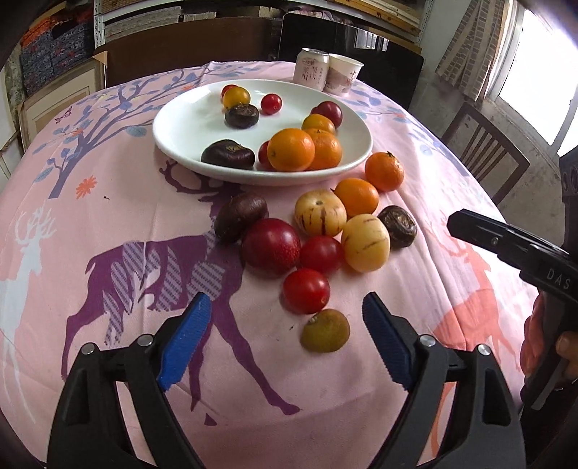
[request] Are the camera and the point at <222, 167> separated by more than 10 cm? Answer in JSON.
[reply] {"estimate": true}
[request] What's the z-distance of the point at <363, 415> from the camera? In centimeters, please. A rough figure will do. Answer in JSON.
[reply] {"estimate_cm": 10}
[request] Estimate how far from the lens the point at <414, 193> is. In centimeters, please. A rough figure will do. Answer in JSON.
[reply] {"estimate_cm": 23}
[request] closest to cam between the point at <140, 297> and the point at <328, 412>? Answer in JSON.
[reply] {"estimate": "point at <328, 412>"}
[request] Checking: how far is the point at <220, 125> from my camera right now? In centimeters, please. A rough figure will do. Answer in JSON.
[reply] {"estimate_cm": 24}
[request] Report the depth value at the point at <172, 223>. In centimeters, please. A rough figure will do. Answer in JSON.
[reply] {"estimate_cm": 16}
